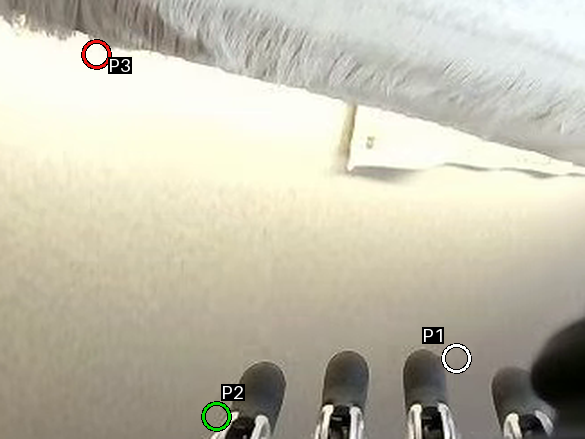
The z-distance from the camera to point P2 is 70.5 cm.
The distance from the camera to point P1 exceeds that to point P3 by 39.1 cm.
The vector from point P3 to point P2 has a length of 44.7 cm.
